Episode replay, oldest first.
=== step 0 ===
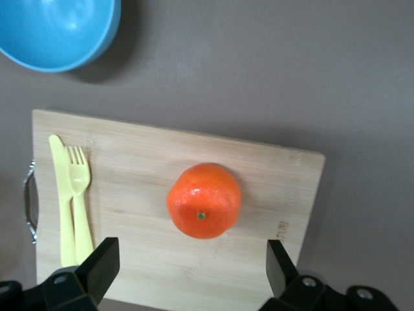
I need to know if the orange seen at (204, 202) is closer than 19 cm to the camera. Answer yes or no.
No

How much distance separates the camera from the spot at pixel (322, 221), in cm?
The spot at pixel (322, 221) appears at a camera distance of 30.1 cm.

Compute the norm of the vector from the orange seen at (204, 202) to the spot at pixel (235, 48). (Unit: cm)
The distance of the orange seen at (204, 202) from the spot at pixel (235, 48) is about 16.3 cm.

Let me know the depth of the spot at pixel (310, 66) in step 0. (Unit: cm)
The spot at pixel (310, 66) in step 0 has a depth from the camera of 26.4 cm.

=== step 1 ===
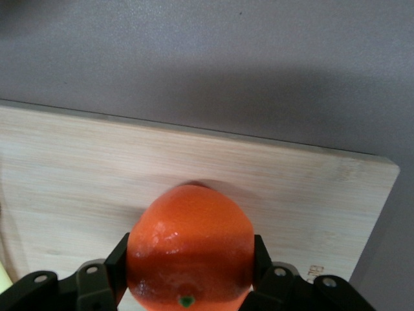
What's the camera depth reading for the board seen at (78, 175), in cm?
The z-distance from the camera to the board seen at (78, 175) is 16.3 cm.

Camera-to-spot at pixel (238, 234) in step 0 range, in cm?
Along the camera's viewing axis, the spot at pixel (238, 234) in step 0 is 29.9 cm out.

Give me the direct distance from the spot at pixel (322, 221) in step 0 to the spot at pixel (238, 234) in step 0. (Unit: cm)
The distance of the spot at pixel (322, 221) in step 0 from the spot at pixel (238, 234) in step 0 is about 10.5 cm.

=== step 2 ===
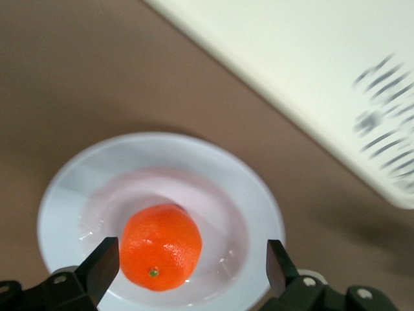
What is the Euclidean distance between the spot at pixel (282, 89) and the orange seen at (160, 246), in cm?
The orange seen at (160, 246) lies at a distance from the spot at pixel (282, 89) of about 15.8 cm.

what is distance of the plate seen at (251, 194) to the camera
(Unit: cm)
Relative to the camera, the plate seen at (251, 194) sits at a depth of 21.3 cm.

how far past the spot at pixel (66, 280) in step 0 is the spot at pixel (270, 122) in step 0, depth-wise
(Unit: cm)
Measured from the camera, the spot at pixel (270, 122) in step 0 sits behind the spot at pixel (66, 280) in step 0 by 17.6 cm.

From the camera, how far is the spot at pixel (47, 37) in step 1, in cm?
Measured from the camera, the spot at pixel (47, 37) in step 1 is 14.6 cm away.

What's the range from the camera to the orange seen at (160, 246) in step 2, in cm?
The camera is separated from the orange seen at (160, 246) in step 2 by 19.2 cm.

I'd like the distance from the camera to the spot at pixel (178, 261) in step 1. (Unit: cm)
The spot at pixel (178, 261) in step 1 appears at a camera distance of 11.6 cm.

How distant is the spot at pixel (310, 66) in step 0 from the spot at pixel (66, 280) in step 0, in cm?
The segment joining the spot at pixel (66, 280) in step 0 and the spot at pixel (310, 66) in step 0 has a length of 27.4 cm.

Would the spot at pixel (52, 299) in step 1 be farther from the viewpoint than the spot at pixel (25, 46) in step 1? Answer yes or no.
No

